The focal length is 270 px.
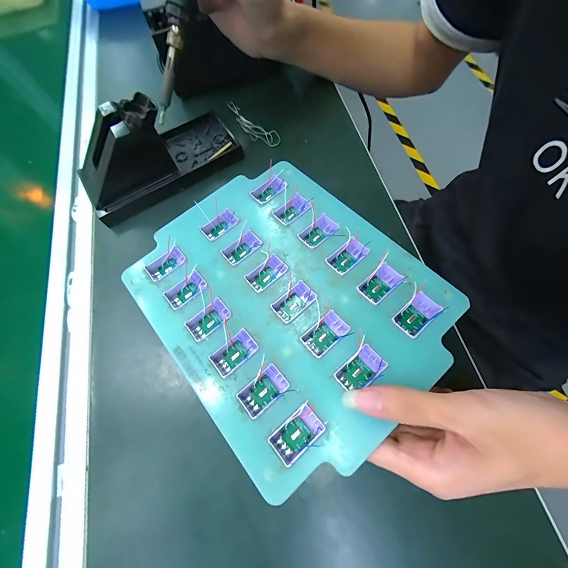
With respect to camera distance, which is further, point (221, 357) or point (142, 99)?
point (142, 99)

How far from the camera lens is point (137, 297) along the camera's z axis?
0.215 metres

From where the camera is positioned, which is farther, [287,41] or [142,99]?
[287,41]

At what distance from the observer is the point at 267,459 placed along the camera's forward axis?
0.159 m

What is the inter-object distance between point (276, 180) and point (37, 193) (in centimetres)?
126.2

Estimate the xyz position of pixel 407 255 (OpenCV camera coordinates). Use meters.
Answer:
(0.095, -0.021, 0.208)

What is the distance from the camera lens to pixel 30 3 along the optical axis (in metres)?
0.465

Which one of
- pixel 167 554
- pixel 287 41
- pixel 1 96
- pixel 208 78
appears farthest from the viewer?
pixel 1 96

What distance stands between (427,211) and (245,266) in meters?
0.355

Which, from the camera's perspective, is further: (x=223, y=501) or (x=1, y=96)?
(x=1, y=96)

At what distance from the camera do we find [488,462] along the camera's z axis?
0.135 m

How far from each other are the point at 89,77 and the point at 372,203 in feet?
1.415

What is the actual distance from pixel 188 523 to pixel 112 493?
0.187ft

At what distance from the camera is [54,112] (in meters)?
0.846

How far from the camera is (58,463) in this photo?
0.204 metres

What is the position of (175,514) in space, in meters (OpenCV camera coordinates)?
(-0.072, 0.154, 0.181)

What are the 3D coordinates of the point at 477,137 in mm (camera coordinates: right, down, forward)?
(664, -504, 934)

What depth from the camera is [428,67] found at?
0.356m

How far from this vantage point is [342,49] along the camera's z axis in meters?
0.308

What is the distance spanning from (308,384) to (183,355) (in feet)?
0.290

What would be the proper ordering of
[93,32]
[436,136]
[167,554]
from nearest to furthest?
[167,554]
[93,32]
[436,136]

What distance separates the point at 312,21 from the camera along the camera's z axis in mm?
269

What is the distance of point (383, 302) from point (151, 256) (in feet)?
0.613
